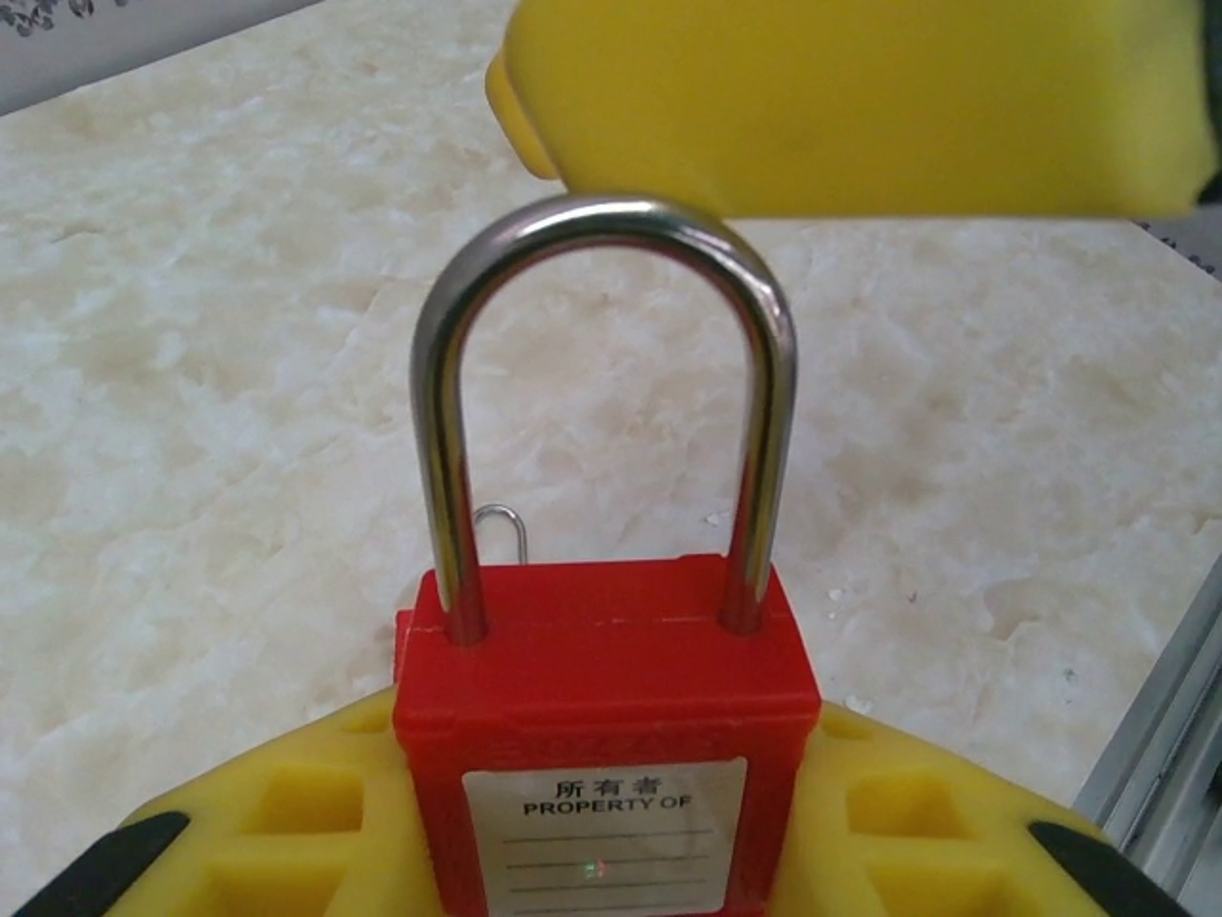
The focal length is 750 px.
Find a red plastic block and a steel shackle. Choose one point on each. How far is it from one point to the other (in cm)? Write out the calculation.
Red plastic block: at (608, 667), depth ~ 7.1 cm
Steel shackle: at (541, 230), depth ~ 5.6 cm
Gap across the image ~ 3.7 cm
Depth gap = 7.1 - 5.6 = 1.5 cm
Total distance = sqrt(gap across the image**2 + depth gap**2) = sqrt(3.7**2 + 1.5**2) = 4.0 cm
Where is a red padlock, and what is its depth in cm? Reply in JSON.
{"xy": [604, 736], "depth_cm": 6.8}
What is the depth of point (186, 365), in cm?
40.1
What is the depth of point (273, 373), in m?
0.41
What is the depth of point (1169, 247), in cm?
55.9
